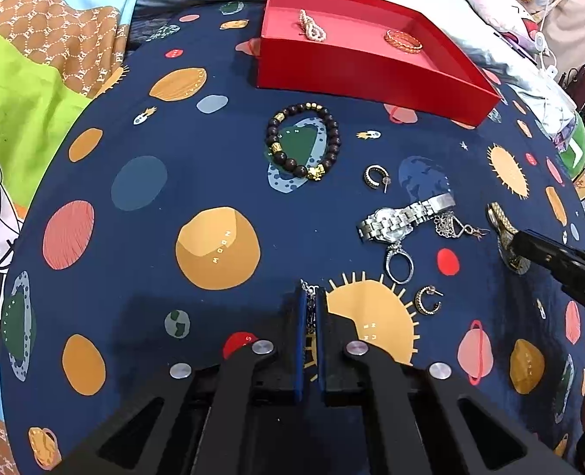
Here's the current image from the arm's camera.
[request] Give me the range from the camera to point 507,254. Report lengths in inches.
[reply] 6.6 inches.
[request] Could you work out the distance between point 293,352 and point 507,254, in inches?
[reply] 7.9 inches.
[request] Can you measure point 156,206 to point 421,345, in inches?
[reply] 6.9 inches.
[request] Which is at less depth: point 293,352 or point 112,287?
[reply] Point 293,352.
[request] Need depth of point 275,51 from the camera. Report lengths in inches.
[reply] 6.4 inches.
